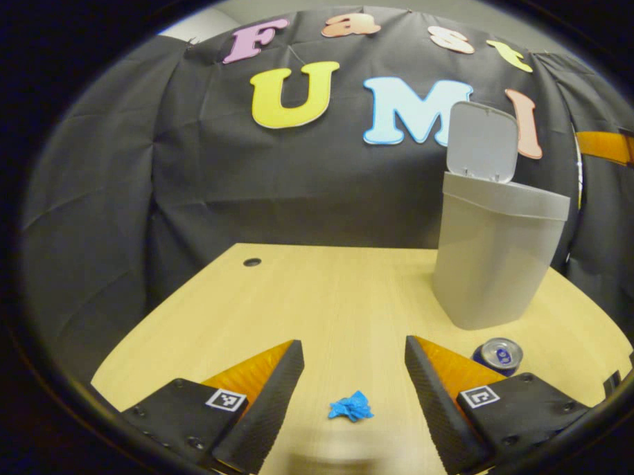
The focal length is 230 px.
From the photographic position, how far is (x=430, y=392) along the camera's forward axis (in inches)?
2.59

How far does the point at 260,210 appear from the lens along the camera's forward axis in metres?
0.768

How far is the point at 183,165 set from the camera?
730 millimetres

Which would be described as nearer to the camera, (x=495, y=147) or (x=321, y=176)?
(x=495, y=147)

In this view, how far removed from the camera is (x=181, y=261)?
2.908ft

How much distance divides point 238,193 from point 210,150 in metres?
0.226

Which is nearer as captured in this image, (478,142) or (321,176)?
(478,142)

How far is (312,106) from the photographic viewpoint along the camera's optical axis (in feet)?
2.010

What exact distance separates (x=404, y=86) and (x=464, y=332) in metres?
0.792

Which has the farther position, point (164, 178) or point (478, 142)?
point (164, 178)

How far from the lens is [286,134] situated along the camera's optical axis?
66.1cm

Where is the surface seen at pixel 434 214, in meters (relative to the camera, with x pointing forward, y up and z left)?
(0.682, 0.093, -0.401)

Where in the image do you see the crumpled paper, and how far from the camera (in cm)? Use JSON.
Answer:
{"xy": [350, 408], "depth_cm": 19.3}

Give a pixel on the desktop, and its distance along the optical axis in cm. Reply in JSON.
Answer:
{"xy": [337, 291], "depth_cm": 48.7}

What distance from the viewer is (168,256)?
2.901 feet

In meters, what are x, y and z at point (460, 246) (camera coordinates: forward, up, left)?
(0.331, -0.016, -0.251)

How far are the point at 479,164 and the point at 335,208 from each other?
0.470m

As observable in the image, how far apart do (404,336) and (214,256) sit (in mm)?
800

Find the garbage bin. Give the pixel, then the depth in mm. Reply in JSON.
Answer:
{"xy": [492, 263], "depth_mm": 258}

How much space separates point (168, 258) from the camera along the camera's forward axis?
34.95 inches
